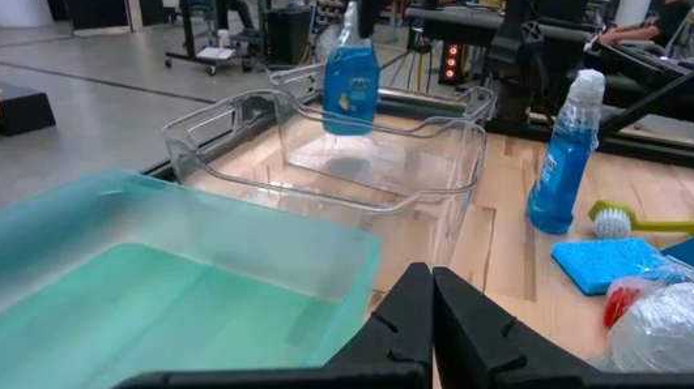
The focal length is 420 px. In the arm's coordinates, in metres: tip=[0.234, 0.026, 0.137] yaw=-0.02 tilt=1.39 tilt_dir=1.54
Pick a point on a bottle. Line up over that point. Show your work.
Bottle: pixel (552, 200)
Going straight down, the gripper lands: below the picture
Offset right in the picture: about 0.165 m
Offset up in the picture: about 0.307 m
Picture right, in the arm's axes = (cos(yaw), sin(yaw)) = (cos(-0.02), sin(-0.02)) = (1.000, -0.020)
Picture up, in the arm's axes = (-sin(yaw), cos(yaw)) = (0.020, 1.000)
Move = offset right * picture right + offset up * picture up = 0.165 * (1.000, -0.020) + 0.307 * (0.020, 1.000) = (0.171, 0.304) m
Goal = tip + move = (0.234, 0.026) + (0.171, 0.304) = (0.405, 0.330) m
Distance to move = sqrt(0.171^2 + 0.304^2) = 0.349 m
Lined up already (within 0.02 m)? 0.349 >= 0.02, so no
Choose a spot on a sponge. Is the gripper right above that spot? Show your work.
Sponge: pixel (595, 260)
Going straight down, the gripper lands: below the picture
Offset right in the picture: about 0.190 m
Offset up in the picture: about 0.237 m
Picture right, in the arm's axes = (cos(yaw), sin(yaw)) = (cos(-0.02), sin(-0.02)) = (1.000, -0.020)
Picture up, in the arm's axes = (-sin(yaw), cos(yaw)) = (0.020, 1.000)
Move = offset right * picture right + offset up * picture up = 0.190 * (1.000, -0.020) + 0.237 * (0.020, 1.000) = (0.195, 0.233) m
Goal = tip + move = (0.234, 0.026) + (0.195, 0.233) = (0.429, 0.259) m
Distance to move = sqrt(0.195^2 + 0.233^2) = 0.304 m
Lined up (within 0.02 m)? 0.304 >= 0.02, so no
